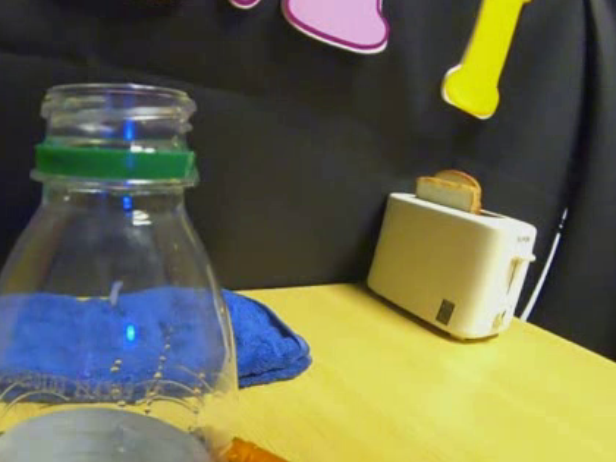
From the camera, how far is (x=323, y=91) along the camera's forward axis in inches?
19.35

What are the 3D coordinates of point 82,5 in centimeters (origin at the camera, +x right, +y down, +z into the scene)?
(-16.0, -20.8, 30.2)

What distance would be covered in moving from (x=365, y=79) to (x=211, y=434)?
0.50m

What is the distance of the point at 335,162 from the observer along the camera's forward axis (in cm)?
54.6

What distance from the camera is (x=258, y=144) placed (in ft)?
1.57

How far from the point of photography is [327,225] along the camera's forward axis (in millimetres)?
591

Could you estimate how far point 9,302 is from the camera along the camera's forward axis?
7.4 centimetres

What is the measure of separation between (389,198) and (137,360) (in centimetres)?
59.5

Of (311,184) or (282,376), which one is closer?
(282,376)

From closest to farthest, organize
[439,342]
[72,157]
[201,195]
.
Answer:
1. [72,157]
2. [201,195]
3. [439,342]

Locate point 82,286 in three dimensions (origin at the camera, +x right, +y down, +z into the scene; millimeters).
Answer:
(-39, 12, 75)

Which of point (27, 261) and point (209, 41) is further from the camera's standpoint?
point (209, 41)

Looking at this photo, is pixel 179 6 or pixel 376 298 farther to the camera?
pixel 376 298

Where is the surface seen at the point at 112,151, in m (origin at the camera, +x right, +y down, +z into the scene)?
(-0.033, -0.016, 0.074)

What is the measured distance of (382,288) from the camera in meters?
0.69

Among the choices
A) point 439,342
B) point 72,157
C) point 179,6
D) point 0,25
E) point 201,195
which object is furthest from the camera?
point 439,342

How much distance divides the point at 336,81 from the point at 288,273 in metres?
0.27

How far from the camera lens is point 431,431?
14.34 inches

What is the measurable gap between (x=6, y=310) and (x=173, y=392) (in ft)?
0.12

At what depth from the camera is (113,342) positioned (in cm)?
7.6

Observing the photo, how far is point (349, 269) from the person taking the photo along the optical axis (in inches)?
26.33

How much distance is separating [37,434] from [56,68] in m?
0.35

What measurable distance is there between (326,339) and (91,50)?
0.40 meters
